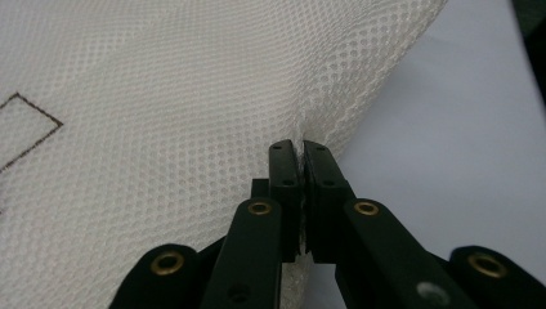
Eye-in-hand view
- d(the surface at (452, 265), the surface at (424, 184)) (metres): 0.079
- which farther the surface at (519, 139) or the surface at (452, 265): surface at (519, 139)
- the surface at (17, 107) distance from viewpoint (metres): 0.148
